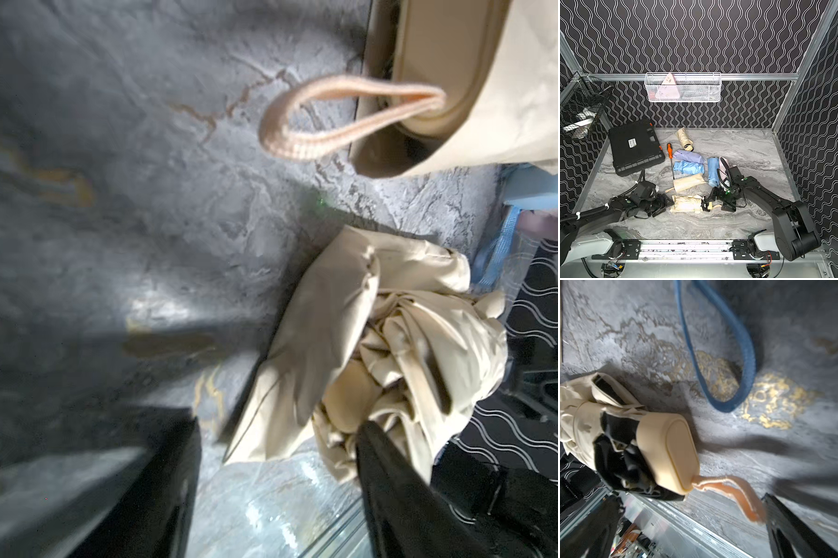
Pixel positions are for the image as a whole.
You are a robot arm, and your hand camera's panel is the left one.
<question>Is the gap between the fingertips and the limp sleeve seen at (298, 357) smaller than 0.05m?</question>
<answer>Yes.</answer>
